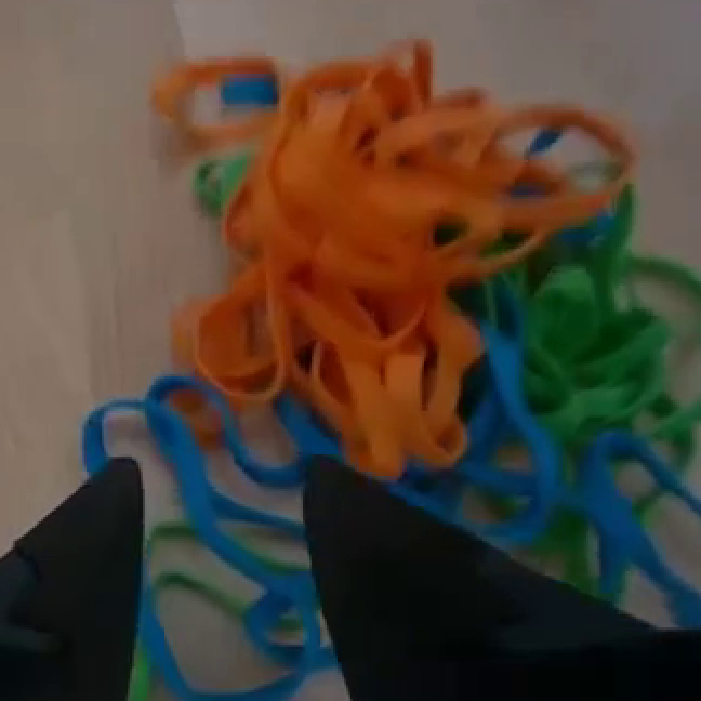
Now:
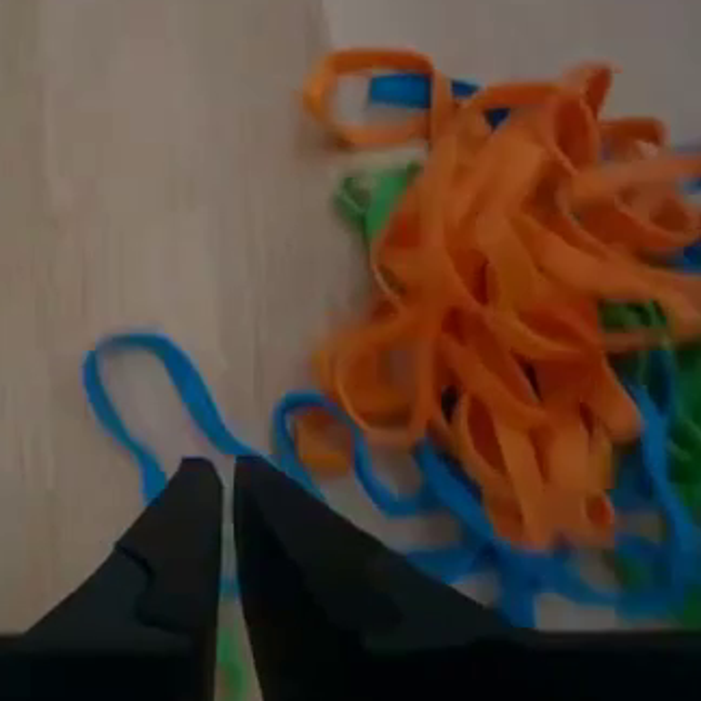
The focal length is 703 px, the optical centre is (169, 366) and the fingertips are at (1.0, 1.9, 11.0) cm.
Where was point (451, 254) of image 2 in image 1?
[280, 203]
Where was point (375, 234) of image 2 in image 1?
[224, 211]
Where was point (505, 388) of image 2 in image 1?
[351, 328]
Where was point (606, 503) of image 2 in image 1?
[460, 430]
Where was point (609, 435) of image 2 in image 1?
[454, 362]
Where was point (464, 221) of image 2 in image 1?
[288, 172]
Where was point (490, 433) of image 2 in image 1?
[338, 372]
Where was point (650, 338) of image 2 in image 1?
[481, 264]
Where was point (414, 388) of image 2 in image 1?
[272, 347]
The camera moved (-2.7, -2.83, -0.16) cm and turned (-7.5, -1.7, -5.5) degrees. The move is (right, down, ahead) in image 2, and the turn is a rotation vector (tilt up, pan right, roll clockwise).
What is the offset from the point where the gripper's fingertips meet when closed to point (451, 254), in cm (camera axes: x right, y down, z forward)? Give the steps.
In image 1: (280, 203)
Lens distortion: small
Without the rotation = (280, 203) rotated by (7.5, 1.7, 5.5) degrees = (327, 114)
Disparity in y = 114 - 254 = -140 px
Pixels from centre = 114 - 366 = -252 px
Depth = (focal length * move down - pixels from centre * move ahead) / disparity = (703 * (-2.83) - (-252) * (-0.16)) / (-140) = (-1989.49 - 40.32) / (-140) = -2029.81 / (-140) = 14.5 cm
Right of the camera = (x - centre x) * depth / focal length = (451 - 169) * 14.5 / 703 = 5.8 cm
Down from the camera = (y - centre y) * depth / focal length = (254 - 366) * 14.5 / 703 = -2.3 cm
Offset = (right, down, depth) - fingertips = (5.8, -2.3, 14.5) - (1.0, 1.9, 11.0) = (4.8, -4.2, 3.5) cm
If I closed now, would that point be between the fingertips? no
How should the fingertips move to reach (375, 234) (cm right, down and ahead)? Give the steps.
In image 1: (224, 211)
Lens distortion: small
Without the rotation = (224, 211) rotated by (7.5, 1.7, 5.5) degrees = (267, 118)
Disparity in y = 118 - 234 = -116 px
Pixels from centre = 118 - 366 = -248 px
Depth = (focal length * move down - pixels from centre * move ahead) / disparity = (703 * (-2.83) - (-248) * (-0.16)) / (-116) = (-1989.49 - 39.68) / (-116) = -2029.17 / (-116) = 17.5 cm
Right of the camera = (x - centre x) * depth / focal length = (375 - 169) * 17.5 / 703 = 5.1 cm
Down from the camera = (y - centre y) * depth / focal length = (234 - 366) * 17.5 / 703 = -3.3 cm
Offset = (right, down, depth) - fingertips = (5.1, -3.3, 17.5) - (1.0, 1.9, 11.0) = (4.1, -5.2, 6.5) cm
If I closed now, would that point be between the fingertips? no
